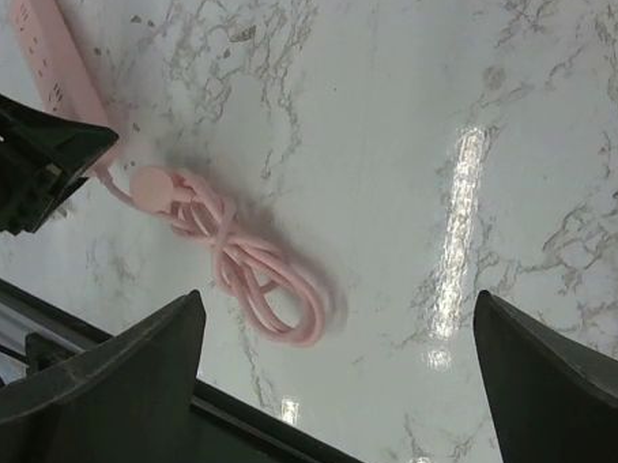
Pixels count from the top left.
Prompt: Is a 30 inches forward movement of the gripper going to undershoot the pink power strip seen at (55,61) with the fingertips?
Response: no

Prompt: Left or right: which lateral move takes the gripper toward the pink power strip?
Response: left

